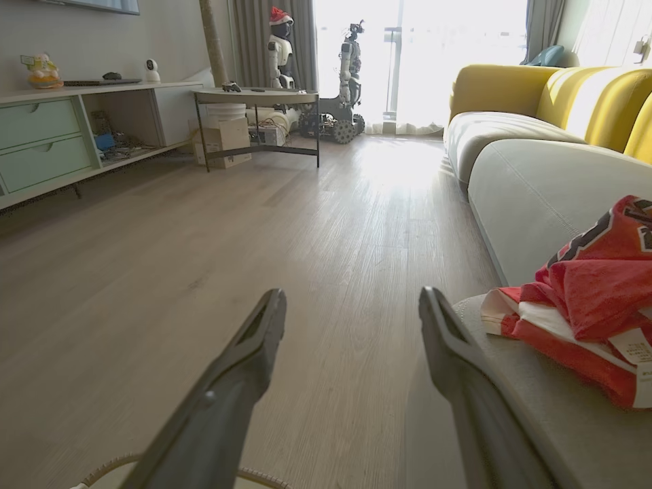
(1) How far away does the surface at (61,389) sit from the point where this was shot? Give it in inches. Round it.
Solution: 29
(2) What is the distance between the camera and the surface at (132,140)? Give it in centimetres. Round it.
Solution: 215
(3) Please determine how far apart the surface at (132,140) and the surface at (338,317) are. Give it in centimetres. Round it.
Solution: 192
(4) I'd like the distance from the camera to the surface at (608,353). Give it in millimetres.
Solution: 236
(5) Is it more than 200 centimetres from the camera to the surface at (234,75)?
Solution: yes
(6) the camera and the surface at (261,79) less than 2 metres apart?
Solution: no
